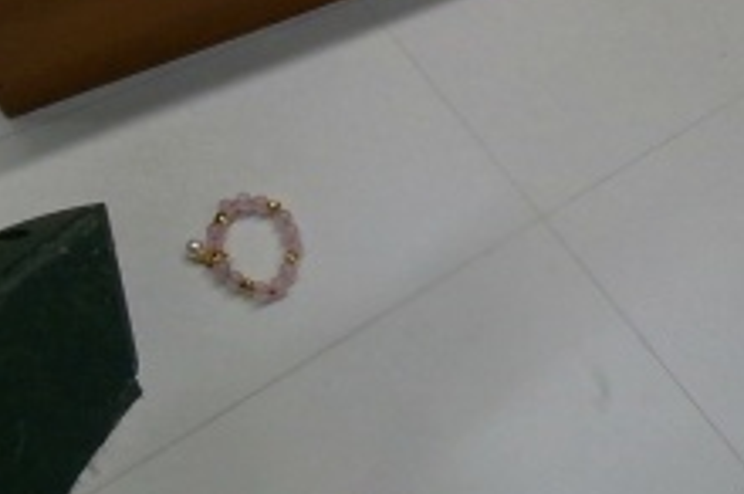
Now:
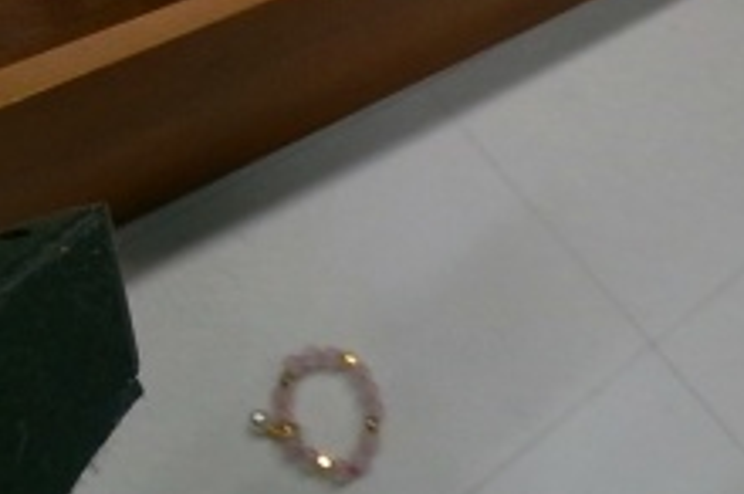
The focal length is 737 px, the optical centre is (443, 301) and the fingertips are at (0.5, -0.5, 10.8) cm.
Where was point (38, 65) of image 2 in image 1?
out of view
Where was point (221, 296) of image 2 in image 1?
[169, 152]
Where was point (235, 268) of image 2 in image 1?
[182, 132]
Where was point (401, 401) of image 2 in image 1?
[318, 242]
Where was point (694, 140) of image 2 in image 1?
[596, 59]
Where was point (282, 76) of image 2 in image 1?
out of view
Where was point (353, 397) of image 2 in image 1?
[277, 236]
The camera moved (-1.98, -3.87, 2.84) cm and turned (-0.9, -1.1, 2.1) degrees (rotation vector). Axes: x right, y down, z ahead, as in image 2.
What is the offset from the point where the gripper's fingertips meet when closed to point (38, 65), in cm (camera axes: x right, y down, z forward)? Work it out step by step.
In image 1: out of view, so can't triangulate
Depth by eye ≈ 12.4 cm
Right of the camera = (x - centre x) × depth / focal length = (38 - 443) × 12.4 / 737 = -6.8 cm
Down from the camera = (y - centre y) × depth / focal length = (65 - 301) × 12.4 / 737 = -4.0 cm
From the fingertips = (right, down, depth) - fingertips = (-6.8, -4.0, 12.4) - (0.5, -0.5, 10.8) = (-7.3, -3.5, 1.6) cm
If I closed now, would that point be between the fingertips? no
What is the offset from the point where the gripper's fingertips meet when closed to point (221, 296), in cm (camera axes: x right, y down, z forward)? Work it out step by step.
In image 1: (169, 152)
Lens distortion: small
With the camera's turn undone = (169, 152) rotated by (0.9, 1.1, -2.1) degrees = (179, 151)
Parallax in y = 151 - 296 = -145 px
Pixels from centre = 151 - 301 = -150 px
Depth = (focal length × move down - pixels from centre × move ahead) / parallax = (737 × (-3.87) - (-150) × 2.84) / (-145) = (-2852.19 - (-426)) / (-145) = -2426.19 / (-145) = 16.7 cm
Right of the camera = (x - centre x) × depth / focal length = (221 - 443) × 16.7 / 737 = -5.0 cm
Down from the camera = (y - centre y) × depth / focal length = (296 - 301) × 16.7 / 737 = -0.1 cm
From the fingertips = (right, down, depth) - fingertips = (-5.0, -0.1, 16.7) - (0.5, -0.5, 10.8) = (-5.5, 0.4, 5.9) cm
If I closed now, would that point be between the fingertips? no
